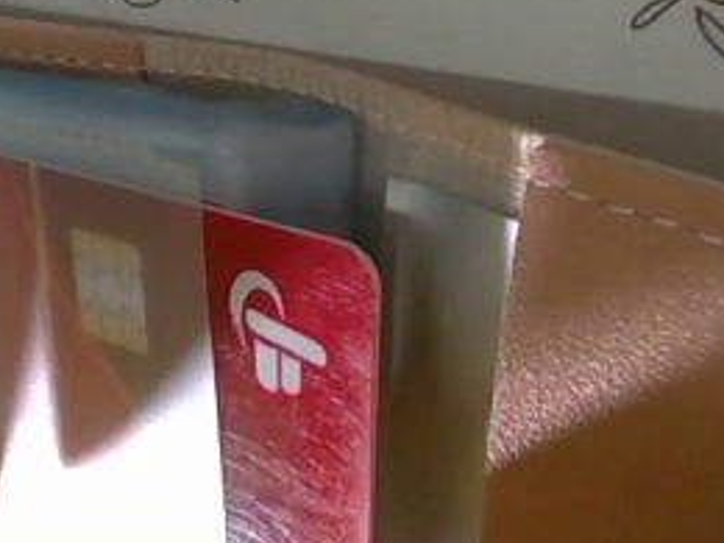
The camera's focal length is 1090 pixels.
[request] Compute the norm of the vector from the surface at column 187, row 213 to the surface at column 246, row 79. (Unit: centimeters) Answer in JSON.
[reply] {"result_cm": 1.5}
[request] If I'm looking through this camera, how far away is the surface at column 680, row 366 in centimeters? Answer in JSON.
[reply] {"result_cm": 7.4}
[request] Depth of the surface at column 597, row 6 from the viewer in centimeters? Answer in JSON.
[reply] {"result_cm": 7.9}
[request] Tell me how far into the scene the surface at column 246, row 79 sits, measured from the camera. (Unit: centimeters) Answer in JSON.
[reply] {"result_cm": 9.6}
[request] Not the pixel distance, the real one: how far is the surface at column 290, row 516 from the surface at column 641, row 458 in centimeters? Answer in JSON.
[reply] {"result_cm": 3.4}
